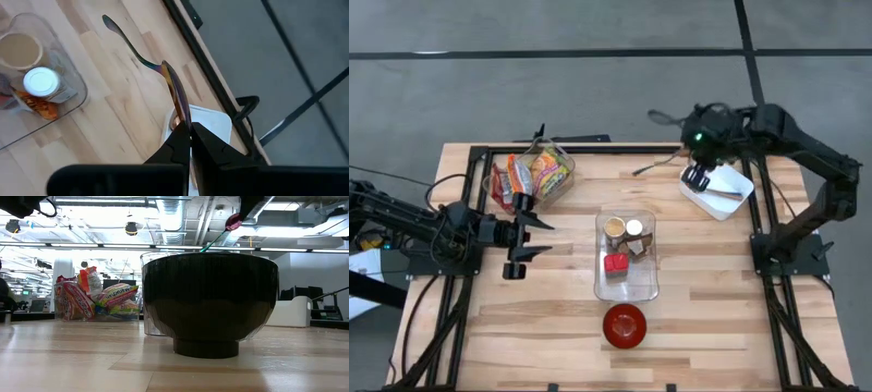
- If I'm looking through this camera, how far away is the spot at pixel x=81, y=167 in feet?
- 0.1 feet
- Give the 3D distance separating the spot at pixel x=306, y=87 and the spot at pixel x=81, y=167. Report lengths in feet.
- 7.1 feet
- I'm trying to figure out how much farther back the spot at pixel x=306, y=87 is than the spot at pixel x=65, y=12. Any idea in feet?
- 4.5 feet
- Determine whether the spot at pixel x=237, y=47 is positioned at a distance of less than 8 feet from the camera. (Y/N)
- Y
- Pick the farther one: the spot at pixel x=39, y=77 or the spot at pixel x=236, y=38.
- the spot at pixel x=236, y=38
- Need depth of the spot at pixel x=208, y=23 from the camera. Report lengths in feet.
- 4.9 feet
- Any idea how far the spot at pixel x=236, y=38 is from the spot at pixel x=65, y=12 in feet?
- 4.8 feet
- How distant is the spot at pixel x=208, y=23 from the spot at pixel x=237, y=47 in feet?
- 1.1 feet
